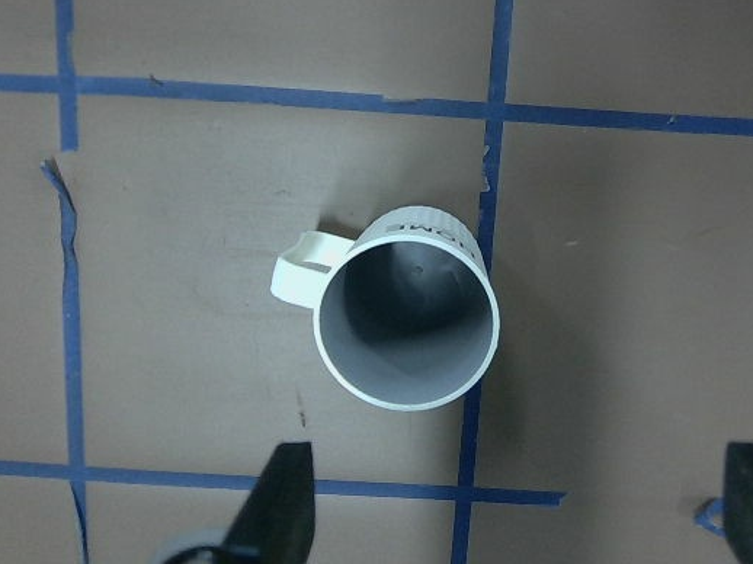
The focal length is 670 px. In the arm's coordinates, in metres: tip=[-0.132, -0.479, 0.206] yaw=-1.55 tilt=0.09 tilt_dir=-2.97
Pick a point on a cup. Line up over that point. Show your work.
Cup: at (401, 298)
Spot straight below the gripper: (485, 286)
Offset right in the image ≈ -0.043 m
Offset up in the image ≈ -0.029 m
Image right, in the arm's axes = (cos(yaw), sin(yaw)) = (cos(-1.55), sin(-1.55)) = (0.021, -1.000)
Image up, in the arm's axes = (-sin(yaw), cos(yaw)) = (1.000, 0.021)
Move = offset right × image right + offset up × image up = -0.043 × (0.021, -1.000) + (-0.029) × (1.000, 0.021) = (-0.030, 0.042) m
Target = tip + move = (-0.132, -0.479) + (-0.030, 0.042) = (-0.162, -0.437) m
Distance to move = √((-0.030)² + 0.042²) = 0.052 m
Lined up already (within 0.02 m)? 0.052 ≥ 0.02, so no
